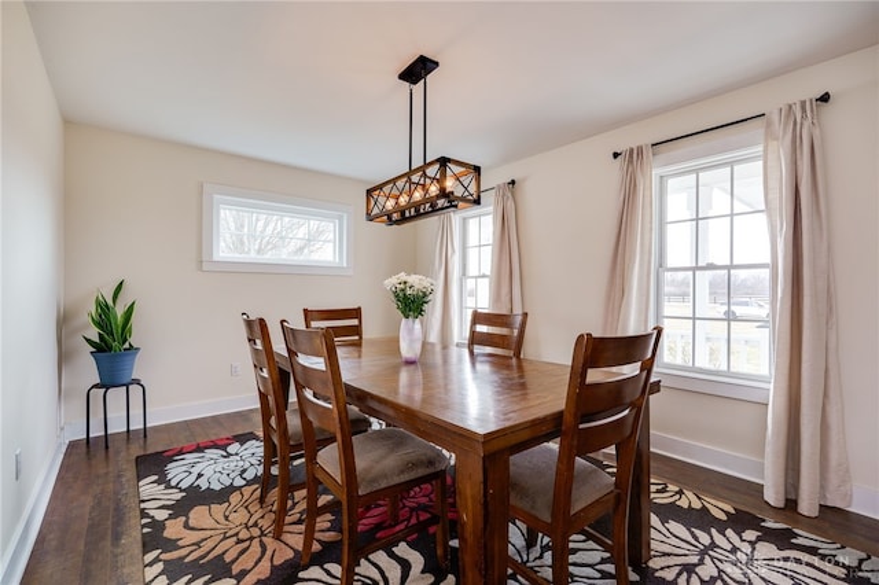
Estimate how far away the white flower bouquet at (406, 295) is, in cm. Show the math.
Edge pixels: (384, 285), (435, 285)
True size ≈ 27.1 cm
Apparent size = 435 − 384 = 51 px
Focal length ≈ 410 px
Depth = focal length × true size ÷ apparent size = 410 × 27.1 ÷ 51 = 217.9 cm
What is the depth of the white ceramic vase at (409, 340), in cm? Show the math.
Edge pixels: (411, 317), (411, 363)
True size ≈ 24.3 cm
Apparent size = 363 − 317 = 46 px
Depth = focal length × true size ÷ apparent size = 410 × 24.3 ÷ 46 = 216.6 cm
